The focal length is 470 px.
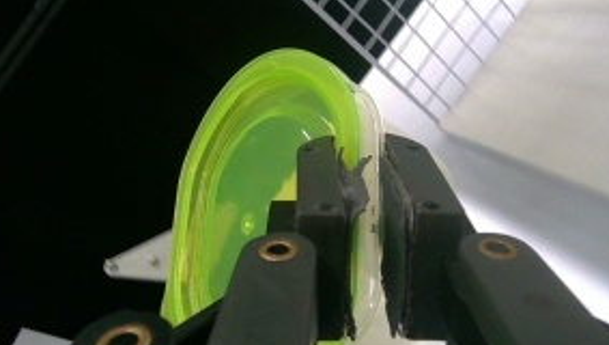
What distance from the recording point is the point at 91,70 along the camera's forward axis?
105.1 centimetres

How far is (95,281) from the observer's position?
1216 mm

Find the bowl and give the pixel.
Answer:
(261,171)

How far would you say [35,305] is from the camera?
3.877ft

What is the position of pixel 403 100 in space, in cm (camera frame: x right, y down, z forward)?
(10.5, -7.7, 48.9)

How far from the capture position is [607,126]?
0.923ft

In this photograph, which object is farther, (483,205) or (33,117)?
(33,117)

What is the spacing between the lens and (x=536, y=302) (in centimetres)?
6.2

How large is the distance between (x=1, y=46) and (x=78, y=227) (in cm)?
44.3

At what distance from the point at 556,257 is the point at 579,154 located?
2.61 inches

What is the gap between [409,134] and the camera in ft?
1.48

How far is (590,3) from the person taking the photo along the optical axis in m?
0.34

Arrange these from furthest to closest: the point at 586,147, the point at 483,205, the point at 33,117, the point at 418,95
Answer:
the point at 33,117
the point at 418,95
the point at 483,205
the point at 586,147

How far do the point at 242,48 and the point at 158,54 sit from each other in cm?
19.9

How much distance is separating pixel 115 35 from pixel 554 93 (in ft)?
3.19

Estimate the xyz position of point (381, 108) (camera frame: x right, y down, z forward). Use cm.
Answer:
(8.5, -7.0, 51.0)

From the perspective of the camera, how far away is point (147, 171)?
3.833 feet

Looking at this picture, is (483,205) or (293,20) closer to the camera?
(483,205)
